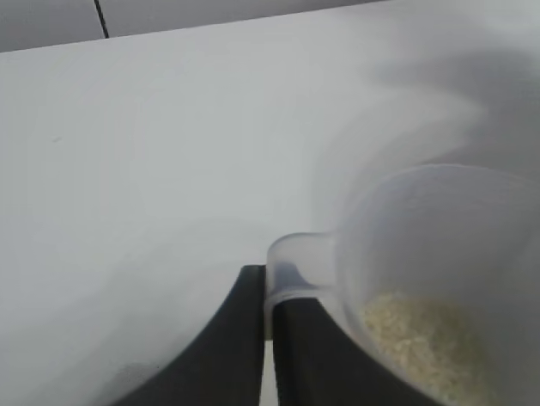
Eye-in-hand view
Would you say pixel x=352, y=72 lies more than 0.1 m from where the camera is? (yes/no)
yes

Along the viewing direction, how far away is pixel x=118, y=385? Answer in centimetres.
roughly 17.8 cm

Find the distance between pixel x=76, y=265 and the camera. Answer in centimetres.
roughly 21.4 cm

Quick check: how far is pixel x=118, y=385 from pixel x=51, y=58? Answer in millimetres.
roughly 252 mm

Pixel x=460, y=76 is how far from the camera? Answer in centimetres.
roughly 28.7 cm

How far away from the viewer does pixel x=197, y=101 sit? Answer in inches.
roughly 11.5 in

